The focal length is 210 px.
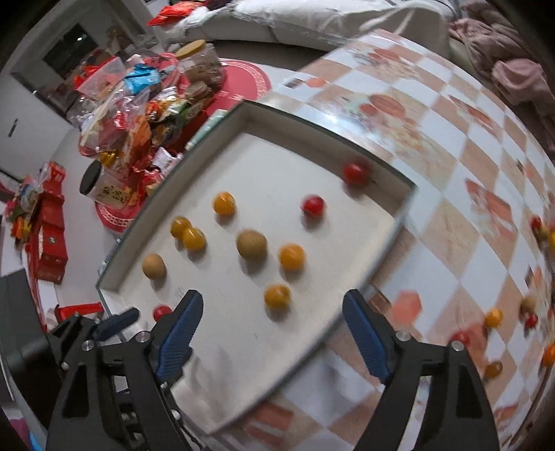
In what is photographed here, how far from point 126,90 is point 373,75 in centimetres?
71.3

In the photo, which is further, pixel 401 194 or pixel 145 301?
pixel 145 301

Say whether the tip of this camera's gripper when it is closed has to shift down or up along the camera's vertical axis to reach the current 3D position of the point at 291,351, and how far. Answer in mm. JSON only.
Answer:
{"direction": "down", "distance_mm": 62}

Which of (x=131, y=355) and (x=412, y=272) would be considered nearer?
(x=131, y=355)

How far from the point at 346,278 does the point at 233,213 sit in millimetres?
122

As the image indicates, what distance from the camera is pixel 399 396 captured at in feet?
0.144

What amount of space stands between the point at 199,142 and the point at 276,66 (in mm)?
1314

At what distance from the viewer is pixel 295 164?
210 mm

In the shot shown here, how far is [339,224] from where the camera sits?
185mm

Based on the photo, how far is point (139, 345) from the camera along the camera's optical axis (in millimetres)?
66

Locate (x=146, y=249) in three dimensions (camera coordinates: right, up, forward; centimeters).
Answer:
(-14.9, -1.6, 22.1)

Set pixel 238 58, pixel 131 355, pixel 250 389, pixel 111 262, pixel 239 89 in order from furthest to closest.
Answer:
pixel 238 58
pixel 239 89
pixel 111 262
pixel 250 389
pixel 131 355

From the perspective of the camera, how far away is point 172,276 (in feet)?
0.664

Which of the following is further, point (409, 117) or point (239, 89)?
point (239, 89)

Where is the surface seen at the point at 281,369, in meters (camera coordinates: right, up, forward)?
(0.008, -0.115, 0.160)

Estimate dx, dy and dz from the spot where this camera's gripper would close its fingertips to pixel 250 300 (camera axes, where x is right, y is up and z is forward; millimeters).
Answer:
(-20, -19, 52)

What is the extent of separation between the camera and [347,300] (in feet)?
0.358

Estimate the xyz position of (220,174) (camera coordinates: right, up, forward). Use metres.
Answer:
(-0.058, 0.069, 0.226)

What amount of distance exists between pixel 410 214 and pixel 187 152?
237mm

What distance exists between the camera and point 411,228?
171 mm

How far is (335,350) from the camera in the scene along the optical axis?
160 millimetres

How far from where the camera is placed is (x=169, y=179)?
20.6 centimetres

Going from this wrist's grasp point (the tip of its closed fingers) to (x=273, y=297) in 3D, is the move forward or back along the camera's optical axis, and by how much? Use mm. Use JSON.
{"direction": "forward", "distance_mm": 32}

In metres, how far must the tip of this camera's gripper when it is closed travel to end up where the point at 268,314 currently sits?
0.055

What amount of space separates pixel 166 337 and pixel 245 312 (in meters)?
0.110

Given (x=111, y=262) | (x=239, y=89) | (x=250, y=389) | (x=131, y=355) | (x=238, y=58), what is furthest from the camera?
(x=238, y=58)

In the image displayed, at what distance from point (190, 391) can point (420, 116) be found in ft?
1.389
